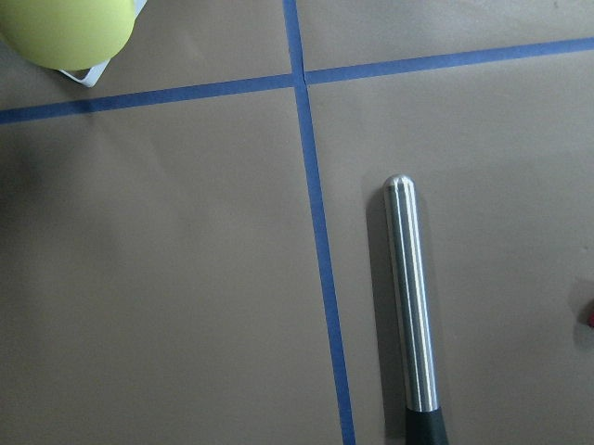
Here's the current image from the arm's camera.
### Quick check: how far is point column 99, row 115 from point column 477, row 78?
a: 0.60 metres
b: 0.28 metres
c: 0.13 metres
b: 0.28 metres

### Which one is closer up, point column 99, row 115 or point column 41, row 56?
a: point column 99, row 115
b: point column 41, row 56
b: point column 41, row 56

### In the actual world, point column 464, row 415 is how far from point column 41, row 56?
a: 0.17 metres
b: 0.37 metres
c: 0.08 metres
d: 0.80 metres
b: 0.37 metres

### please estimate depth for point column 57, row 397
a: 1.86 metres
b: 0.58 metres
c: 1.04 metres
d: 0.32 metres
d: 0.32 metres

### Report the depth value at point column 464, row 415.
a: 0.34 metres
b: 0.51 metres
a: 0.34 metres

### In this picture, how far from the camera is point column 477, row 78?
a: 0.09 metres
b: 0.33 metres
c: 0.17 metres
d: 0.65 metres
b: 0.33 metres

